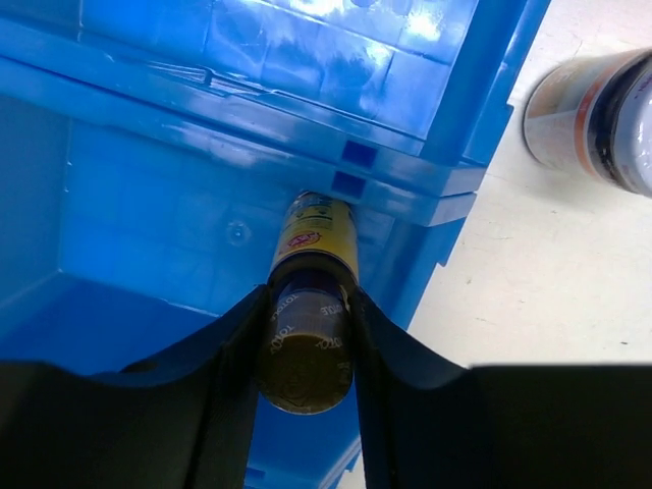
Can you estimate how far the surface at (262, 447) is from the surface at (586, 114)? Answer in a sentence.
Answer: The distance of the surface at (586, 114) from the surface at (262, 447) is about 21.2 cm.
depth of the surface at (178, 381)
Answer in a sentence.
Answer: Seen from the camera, the surface at (178, 381) lies at a depth of 6.2 cm.
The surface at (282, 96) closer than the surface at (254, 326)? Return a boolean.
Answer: False
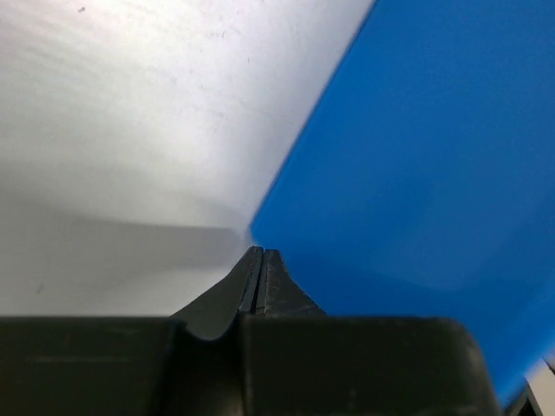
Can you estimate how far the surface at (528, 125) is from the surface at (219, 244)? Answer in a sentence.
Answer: The distance of the surface at (219, 244) from the surface at (528, 125) is about 12.6 cm.
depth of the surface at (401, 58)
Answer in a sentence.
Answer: Seen from the camera, the surface at (401, 58) lies at a depth of 13.4 cm.
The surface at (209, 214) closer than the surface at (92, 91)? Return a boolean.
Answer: False
